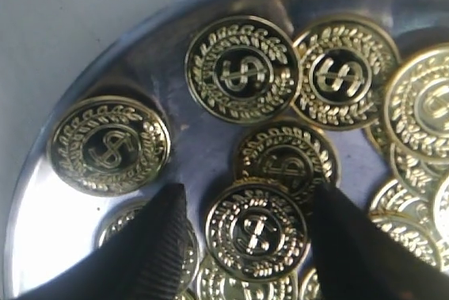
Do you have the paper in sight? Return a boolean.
False
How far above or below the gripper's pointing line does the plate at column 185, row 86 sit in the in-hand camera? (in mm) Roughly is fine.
Up by 38 mm
